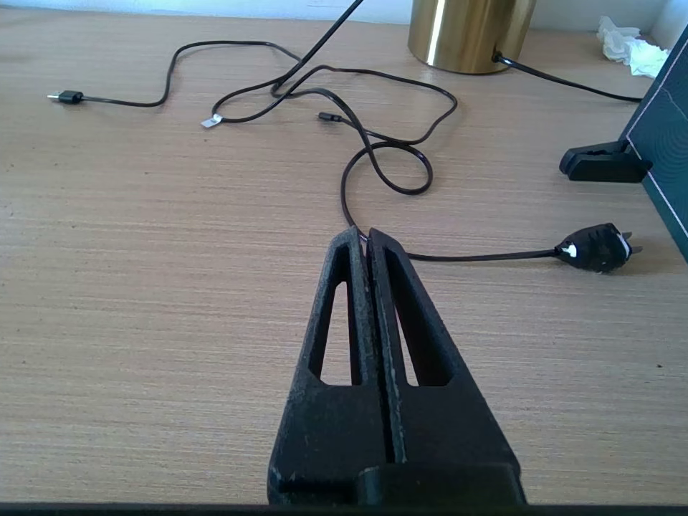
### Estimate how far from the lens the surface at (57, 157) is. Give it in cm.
36.1 cm or so.

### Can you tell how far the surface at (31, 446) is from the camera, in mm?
It's roughly 220 mm from the lens.

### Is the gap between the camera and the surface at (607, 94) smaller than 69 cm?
yes

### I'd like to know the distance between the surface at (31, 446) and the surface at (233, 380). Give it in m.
Around 0.101 m, point to point.

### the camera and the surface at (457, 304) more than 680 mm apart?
no

